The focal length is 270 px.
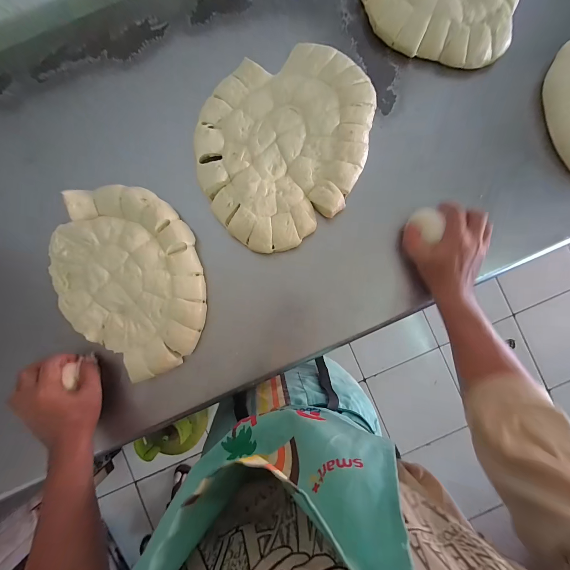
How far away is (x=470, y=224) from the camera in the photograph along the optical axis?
391 mm

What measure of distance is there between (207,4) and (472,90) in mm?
482

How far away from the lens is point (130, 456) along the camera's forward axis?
130.4 cm

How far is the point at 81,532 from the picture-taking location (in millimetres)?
329

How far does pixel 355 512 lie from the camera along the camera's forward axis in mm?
197

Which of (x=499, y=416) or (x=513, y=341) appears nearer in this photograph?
(x=499, y=416)

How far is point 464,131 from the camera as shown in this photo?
0.47 meters

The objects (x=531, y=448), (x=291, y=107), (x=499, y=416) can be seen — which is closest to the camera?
(x=531, y=448)

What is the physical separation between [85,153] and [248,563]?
625mm

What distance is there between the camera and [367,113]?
0.43 metres

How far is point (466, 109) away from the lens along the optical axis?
1.550ft

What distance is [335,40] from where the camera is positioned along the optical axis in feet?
1.52

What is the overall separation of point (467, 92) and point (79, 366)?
786 millimetres

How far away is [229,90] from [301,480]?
53.7 centimetres

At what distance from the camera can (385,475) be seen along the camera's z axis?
0.717 ft

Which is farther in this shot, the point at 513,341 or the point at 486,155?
the point at 513,341

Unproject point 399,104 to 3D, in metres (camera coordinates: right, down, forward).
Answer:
(0.195, -0.308, 0.463)

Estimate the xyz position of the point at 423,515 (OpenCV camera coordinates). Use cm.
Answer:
(10.6, 17.7, 20.7)

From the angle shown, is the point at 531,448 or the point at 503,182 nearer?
the point at 531,448

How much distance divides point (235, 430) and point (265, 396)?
17.6 cm

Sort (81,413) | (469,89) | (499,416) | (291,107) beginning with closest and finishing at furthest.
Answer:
(499,416)
(81,413)
(291,107)
(469,89)

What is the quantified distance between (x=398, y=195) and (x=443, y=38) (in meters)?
0.26

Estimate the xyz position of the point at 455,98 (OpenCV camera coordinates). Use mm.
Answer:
(296, -324, 470)
